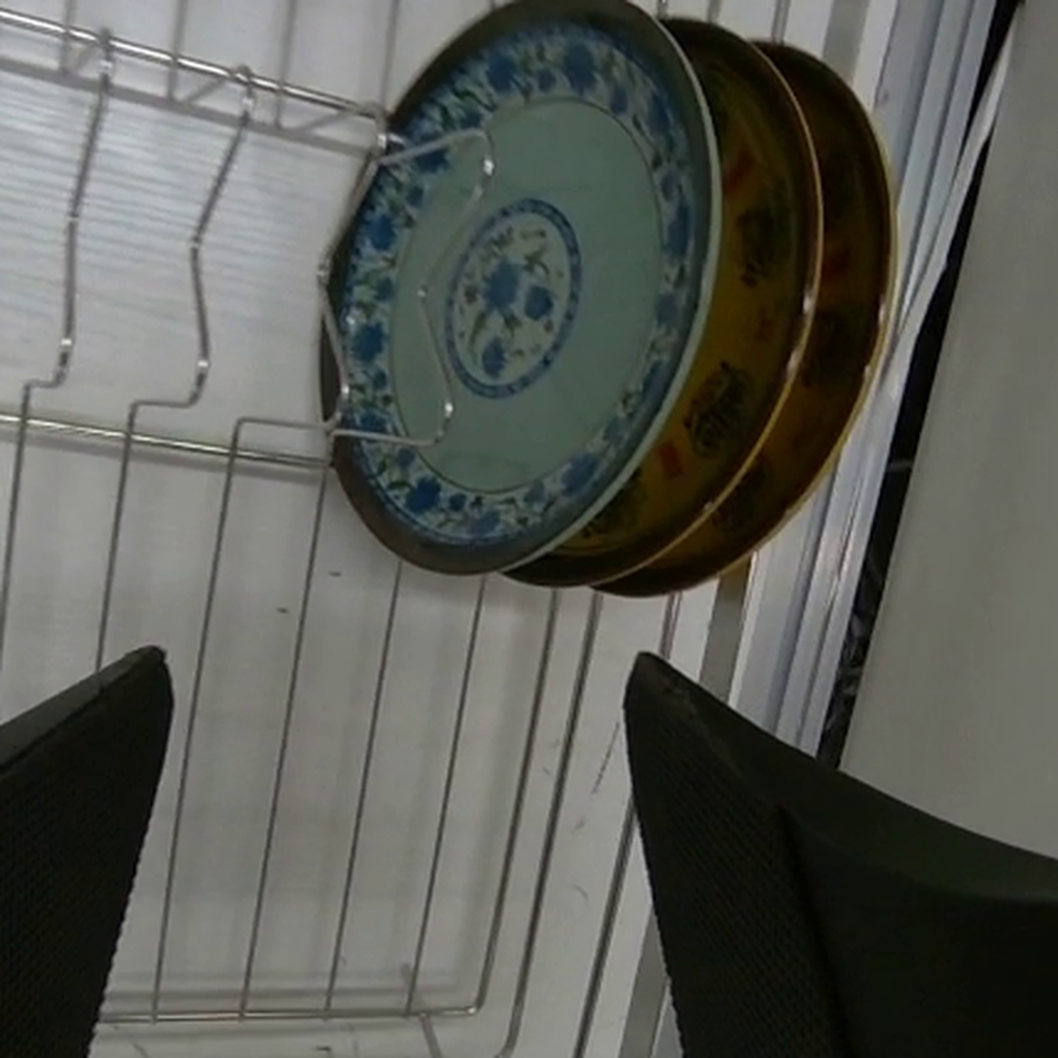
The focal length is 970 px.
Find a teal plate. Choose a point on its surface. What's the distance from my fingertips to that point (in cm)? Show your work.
Where the fingertips would meet: pixel (394, 674), depth ≈ 14.9 cm
Teal plate: pixel (569, 285), depth ≈ 24.9 cm
Forward = object depth - fingertip depth = 24.9 - 14.9 = 10.0 cm
Right of the fingertips ≈ 4.1 cm
Down from the fingertips ≈ -8.9 cm
Distance = √(forward² + right² + down²) = √(10.0² + 4.1² + (-8.9)²) = 14.0 cm
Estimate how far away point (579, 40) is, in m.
0.240
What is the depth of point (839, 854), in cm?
7.4
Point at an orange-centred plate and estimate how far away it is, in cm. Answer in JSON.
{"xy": [757, 330], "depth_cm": 23.0}
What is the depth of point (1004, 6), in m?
0.425
